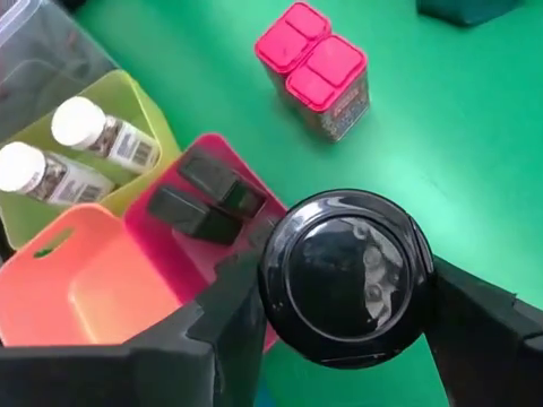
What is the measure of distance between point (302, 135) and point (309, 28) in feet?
0.359

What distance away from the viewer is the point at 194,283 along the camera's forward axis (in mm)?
373

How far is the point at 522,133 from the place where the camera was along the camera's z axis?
0.328 m

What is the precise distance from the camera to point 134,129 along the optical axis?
1.275 feet

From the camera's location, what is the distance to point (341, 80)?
306 millimetres

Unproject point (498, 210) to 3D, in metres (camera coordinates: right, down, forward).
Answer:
(0.212, 0.007, 0.321)

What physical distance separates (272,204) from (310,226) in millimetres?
265

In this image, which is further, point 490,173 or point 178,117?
point 178,117

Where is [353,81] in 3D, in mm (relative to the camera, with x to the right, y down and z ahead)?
(71, -104, 309)

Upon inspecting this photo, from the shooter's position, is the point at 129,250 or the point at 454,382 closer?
the point at 454,382

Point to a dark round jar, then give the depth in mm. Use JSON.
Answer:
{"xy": [345, 277], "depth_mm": 87}

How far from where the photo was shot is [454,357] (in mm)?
78

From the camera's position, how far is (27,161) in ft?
1.176

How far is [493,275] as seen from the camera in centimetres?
31.2

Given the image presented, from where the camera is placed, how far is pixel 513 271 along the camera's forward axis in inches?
12.10

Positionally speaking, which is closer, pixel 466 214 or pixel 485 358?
pixel 485 358

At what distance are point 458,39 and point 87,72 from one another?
0.410 meters

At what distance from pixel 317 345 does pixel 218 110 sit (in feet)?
1.260
